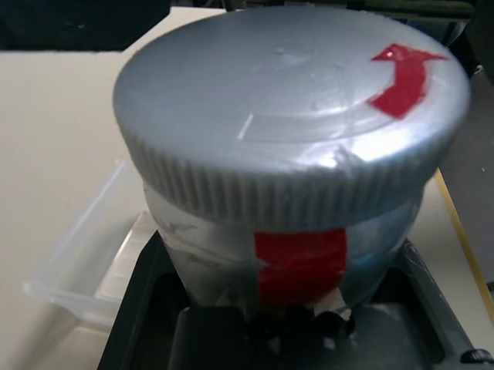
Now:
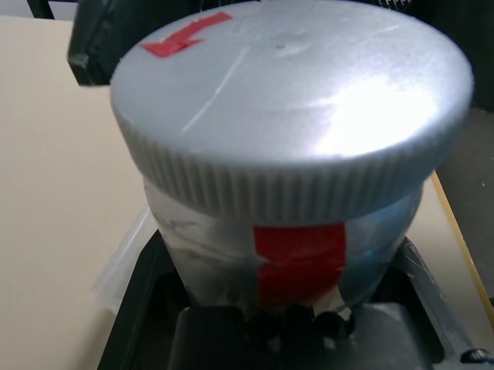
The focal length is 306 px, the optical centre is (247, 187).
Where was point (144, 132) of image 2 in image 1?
moved
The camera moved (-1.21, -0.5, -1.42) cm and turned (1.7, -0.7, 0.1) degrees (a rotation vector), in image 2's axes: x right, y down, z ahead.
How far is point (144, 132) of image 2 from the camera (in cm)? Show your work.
Same point in image 1: it moved, so can't triangulate
Depth by eye ≈ 5.1 cm
